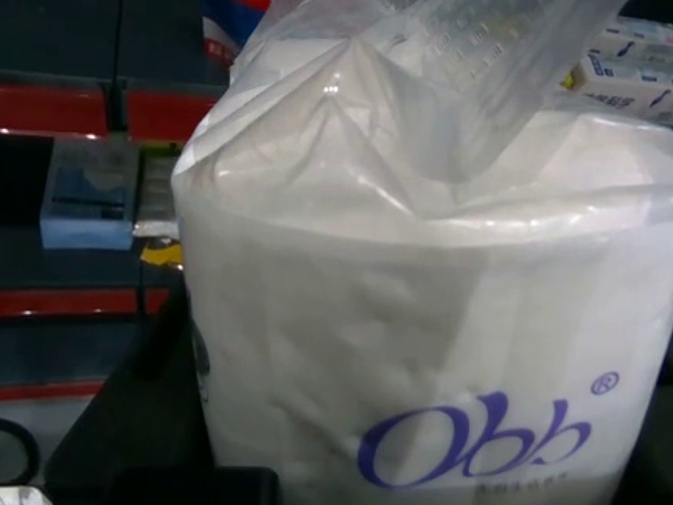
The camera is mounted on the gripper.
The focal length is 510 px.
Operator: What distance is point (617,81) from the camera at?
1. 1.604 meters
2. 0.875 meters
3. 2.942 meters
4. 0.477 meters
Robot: 4.
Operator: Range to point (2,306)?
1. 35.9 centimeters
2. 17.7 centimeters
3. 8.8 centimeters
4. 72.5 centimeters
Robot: 4.
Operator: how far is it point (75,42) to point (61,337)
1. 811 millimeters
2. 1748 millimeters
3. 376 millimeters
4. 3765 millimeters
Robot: 1.
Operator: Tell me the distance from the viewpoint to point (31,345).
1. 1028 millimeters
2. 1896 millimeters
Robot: 1.
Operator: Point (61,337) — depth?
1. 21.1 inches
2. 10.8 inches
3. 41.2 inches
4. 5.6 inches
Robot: 3.
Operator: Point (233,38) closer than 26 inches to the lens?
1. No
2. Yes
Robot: 2.
